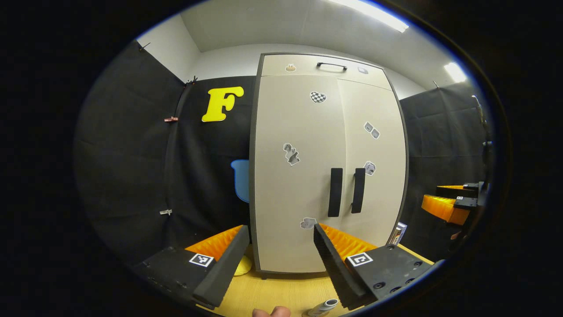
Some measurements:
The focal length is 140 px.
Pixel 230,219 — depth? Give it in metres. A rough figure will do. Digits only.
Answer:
0.85
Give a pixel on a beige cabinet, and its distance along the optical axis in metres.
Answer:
281,110, 0.39 m
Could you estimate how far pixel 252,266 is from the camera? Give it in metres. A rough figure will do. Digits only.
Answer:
0.53
